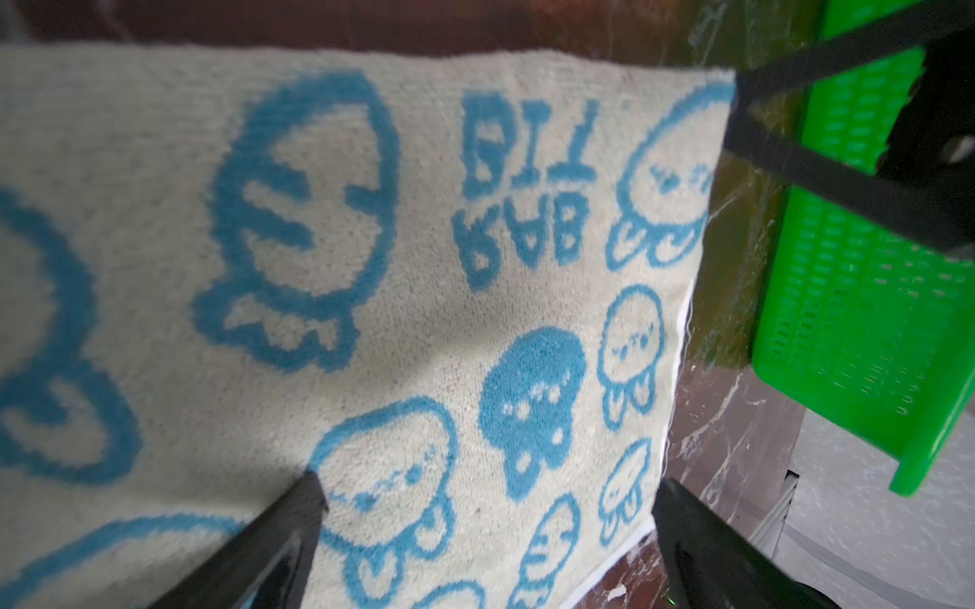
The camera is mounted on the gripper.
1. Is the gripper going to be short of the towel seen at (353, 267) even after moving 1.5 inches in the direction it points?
no
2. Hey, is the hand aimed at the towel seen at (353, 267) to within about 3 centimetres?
no
